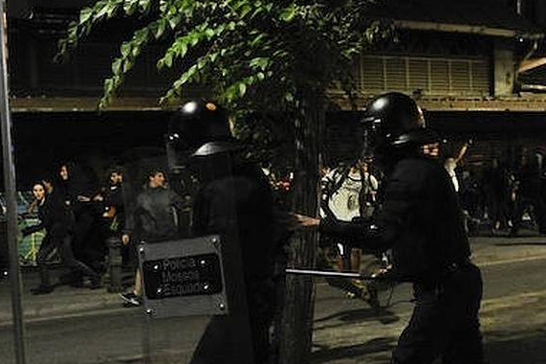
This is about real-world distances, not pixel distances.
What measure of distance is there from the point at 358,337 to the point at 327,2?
4173mm

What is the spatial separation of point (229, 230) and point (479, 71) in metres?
20.0

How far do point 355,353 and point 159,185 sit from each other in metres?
4.68

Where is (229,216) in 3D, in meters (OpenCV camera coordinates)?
(-0.19, 0.15, 4.15)

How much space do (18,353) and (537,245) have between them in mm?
14087

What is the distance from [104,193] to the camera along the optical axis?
15.9 meters

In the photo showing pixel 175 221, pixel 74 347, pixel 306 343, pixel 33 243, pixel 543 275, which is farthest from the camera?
pixel 33 243

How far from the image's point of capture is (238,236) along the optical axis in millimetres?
4214

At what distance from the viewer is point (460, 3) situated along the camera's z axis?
2370 cm

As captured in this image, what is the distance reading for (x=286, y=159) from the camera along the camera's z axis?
21.1 feet

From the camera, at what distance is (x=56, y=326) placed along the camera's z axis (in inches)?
453

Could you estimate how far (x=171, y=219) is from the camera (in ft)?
14.0

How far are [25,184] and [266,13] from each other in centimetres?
1271

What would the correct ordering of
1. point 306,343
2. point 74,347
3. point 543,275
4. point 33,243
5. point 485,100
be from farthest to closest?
1. point 485,100
2. point 33,243
3. point 543,275
4. point 74,347
5. point 306,343

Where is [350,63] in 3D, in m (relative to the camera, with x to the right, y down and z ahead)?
(0.50, -0.75, 6.10)

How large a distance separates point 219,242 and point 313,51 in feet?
6.85

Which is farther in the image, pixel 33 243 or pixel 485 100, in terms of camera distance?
pixel 485 100

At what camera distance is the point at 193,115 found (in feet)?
14.4

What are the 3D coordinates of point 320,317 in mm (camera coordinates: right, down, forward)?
(560, 1584, 11043)

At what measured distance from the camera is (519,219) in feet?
67.9

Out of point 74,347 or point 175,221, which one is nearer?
point 175,221

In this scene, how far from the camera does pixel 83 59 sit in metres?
18.5
